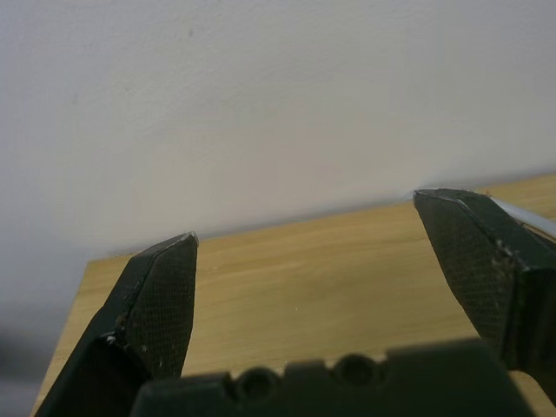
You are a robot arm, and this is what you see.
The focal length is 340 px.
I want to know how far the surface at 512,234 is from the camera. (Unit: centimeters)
~6.8 cm
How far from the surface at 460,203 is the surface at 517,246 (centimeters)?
~1.7 cm
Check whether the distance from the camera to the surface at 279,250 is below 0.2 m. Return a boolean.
false
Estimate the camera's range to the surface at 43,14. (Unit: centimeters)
~22.4 cm
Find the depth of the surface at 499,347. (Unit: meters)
~0.067 m
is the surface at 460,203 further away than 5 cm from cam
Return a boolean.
true
